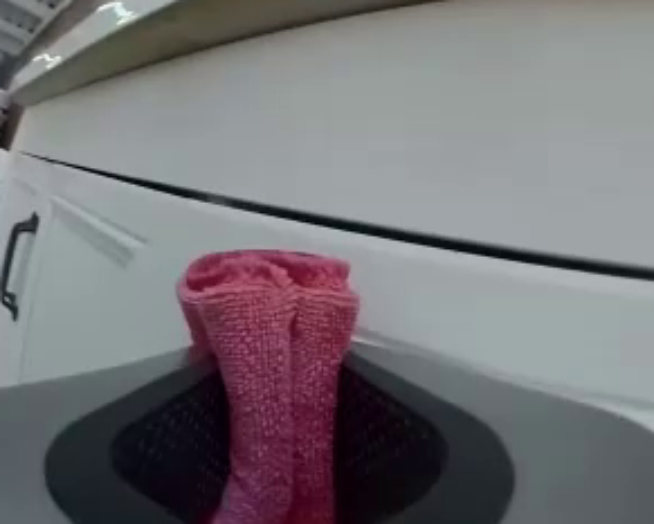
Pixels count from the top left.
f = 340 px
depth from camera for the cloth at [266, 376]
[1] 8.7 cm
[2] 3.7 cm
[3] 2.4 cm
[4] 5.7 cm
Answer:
[1] 8.7 cm
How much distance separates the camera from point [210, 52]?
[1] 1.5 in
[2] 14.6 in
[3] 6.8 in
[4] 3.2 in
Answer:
[3] 6.8 in
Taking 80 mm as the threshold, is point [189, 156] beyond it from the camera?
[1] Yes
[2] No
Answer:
[1] Yes
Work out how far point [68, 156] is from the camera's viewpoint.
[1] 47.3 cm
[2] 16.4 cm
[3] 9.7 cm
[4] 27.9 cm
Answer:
[4] 27.9 cm
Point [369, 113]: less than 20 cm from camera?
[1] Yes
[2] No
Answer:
[1] Yes
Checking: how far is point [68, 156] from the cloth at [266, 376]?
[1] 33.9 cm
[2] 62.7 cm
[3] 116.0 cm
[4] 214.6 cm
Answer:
[1] 33.9 cm
